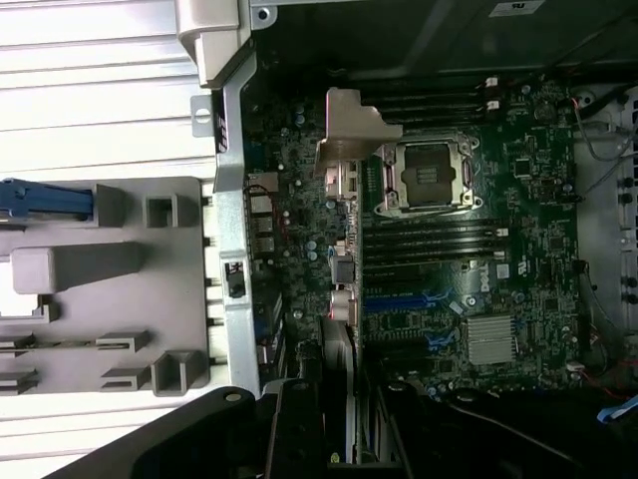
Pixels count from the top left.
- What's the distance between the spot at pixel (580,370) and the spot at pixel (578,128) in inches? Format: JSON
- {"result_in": 9.0}
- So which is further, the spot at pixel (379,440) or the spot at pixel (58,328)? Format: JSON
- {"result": "spot at pixel (58,328)"}
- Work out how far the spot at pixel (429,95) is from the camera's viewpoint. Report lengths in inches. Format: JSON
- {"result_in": 14.1}
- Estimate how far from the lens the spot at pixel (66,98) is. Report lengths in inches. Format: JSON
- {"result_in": 14.9}
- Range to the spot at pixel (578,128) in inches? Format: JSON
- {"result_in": 14.4}
